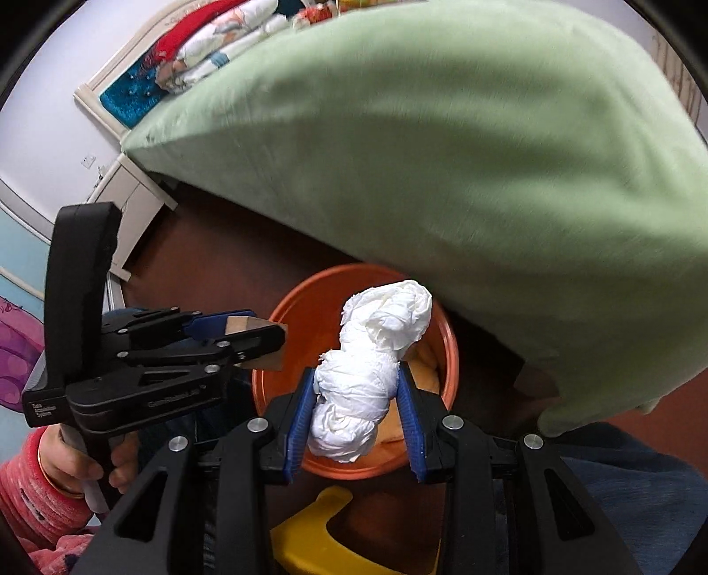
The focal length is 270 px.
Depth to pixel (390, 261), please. ~11.4 inches
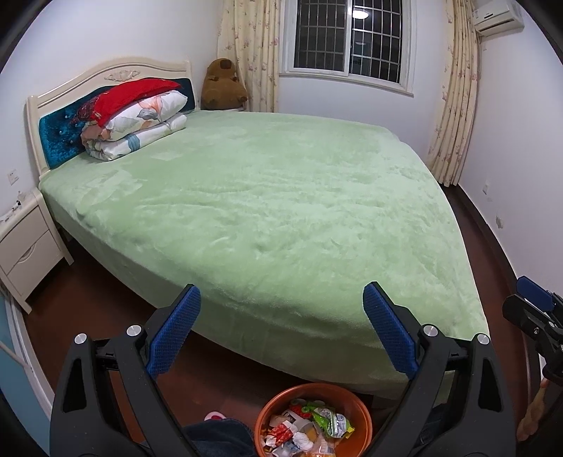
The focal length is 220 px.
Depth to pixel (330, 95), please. ~80.5 inches
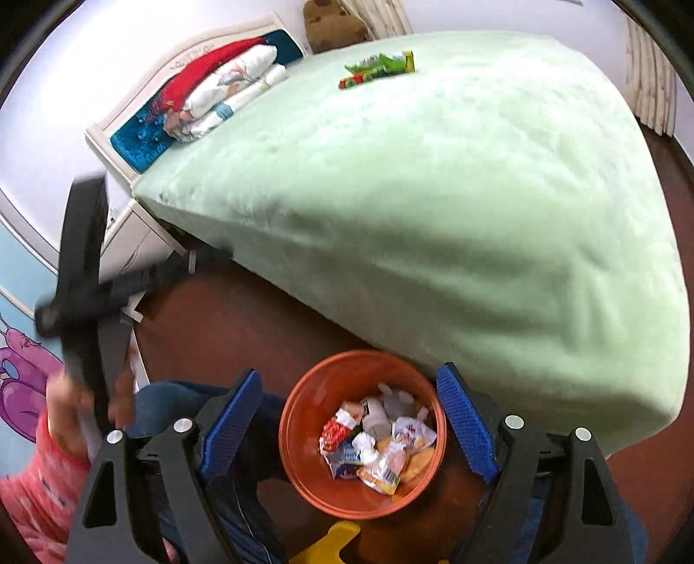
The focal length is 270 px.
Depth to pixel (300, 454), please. ~14.2 inches
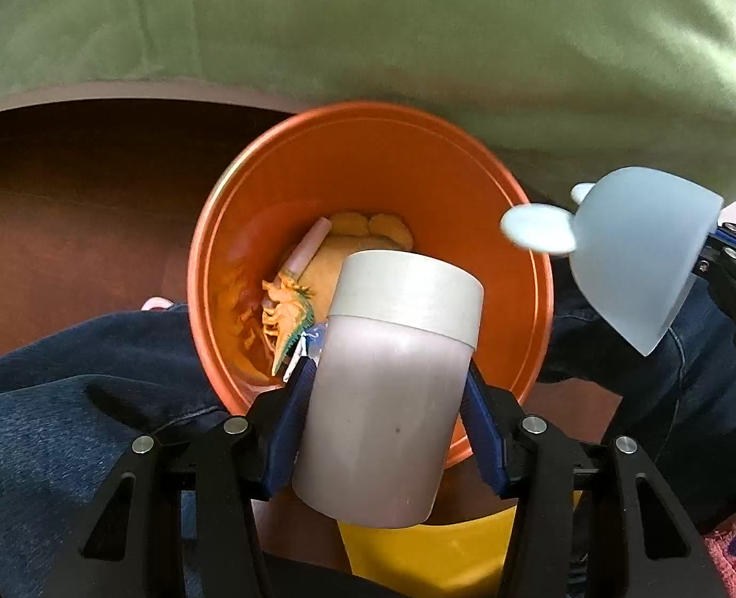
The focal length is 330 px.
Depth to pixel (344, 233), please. ~14.4 inches
